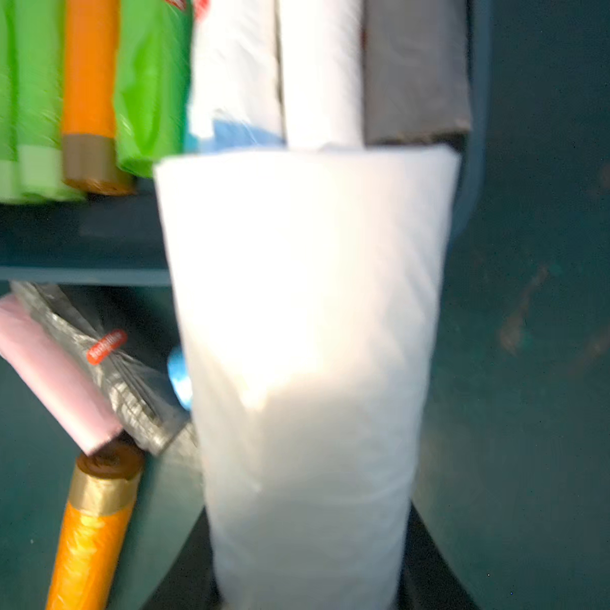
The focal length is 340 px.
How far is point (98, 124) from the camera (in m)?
0.217
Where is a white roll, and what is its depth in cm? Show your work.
Pixel: (319, 24)
Opposite edges: (281, 75), (361, 74)
Apparent size = sqrt((361 - 281)^2 + (75 - 74)^2) = 80 px
True size: about 3.6 cm
Distance = focal length * true size / apparent size = 340 * 3.6 / 80 = 15.3 cm
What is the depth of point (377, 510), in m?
0.060
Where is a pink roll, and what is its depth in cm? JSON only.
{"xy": [11, 333], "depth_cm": 24.7}
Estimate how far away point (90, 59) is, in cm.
21.6
